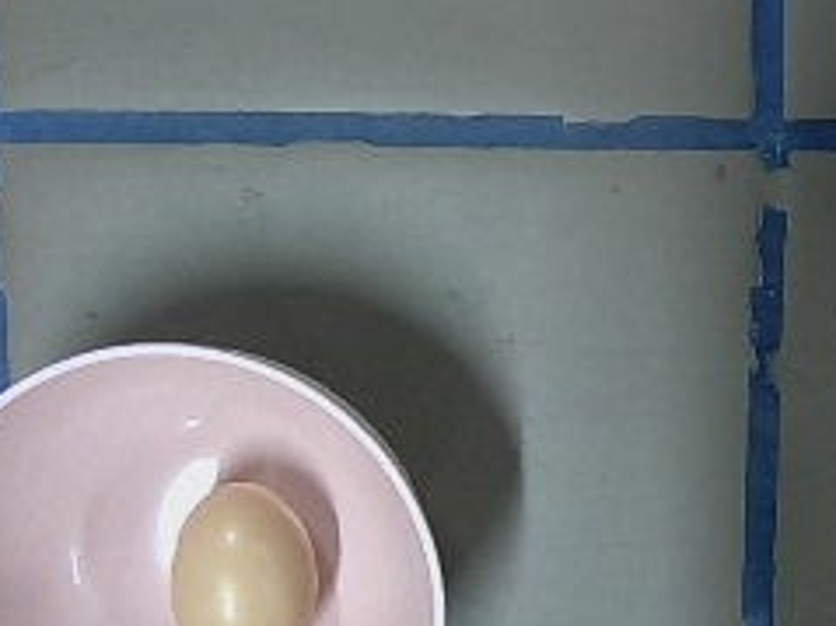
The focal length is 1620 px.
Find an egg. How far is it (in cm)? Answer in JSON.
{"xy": [243, 575], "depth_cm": 47.2}
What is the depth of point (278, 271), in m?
0.498
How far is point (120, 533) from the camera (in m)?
0.501
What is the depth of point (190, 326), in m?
0.501
